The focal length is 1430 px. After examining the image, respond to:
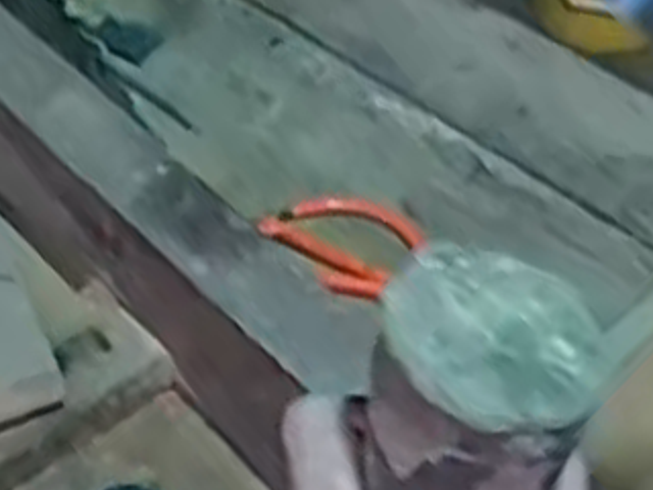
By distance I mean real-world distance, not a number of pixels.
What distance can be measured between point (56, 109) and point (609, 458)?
0.317 metres

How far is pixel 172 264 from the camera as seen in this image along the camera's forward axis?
0.647m

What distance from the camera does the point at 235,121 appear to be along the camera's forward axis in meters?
0.873

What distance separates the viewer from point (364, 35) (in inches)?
36.43

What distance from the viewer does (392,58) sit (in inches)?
35.94

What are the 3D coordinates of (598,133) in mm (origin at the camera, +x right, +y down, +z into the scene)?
(160, -66, 861)

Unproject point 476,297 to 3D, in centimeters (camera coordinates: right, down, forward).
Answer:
(3.1, 1.1, 30.5)

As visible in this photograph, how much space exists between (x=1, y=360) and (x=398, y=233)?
0.237 metres

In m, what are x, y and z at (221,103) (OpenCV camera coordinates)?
(-0.065, -0.088, 0.884)

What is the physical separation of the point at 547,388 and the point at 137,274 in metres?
0.415

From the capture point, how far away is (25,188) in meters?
0.748

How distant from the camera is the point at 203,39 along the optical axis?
36.52 inches

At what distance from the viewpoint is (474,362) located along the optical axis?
29.3cm

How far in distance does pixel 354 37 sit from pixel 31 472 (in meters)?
0.379

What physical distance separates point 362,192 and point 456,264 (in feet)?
1.700

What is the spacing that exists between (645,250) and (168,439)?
28.9cm

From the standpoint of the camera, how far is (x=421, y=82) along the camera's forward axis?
899mm

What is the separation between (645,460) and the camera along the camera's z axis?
0.585 metres
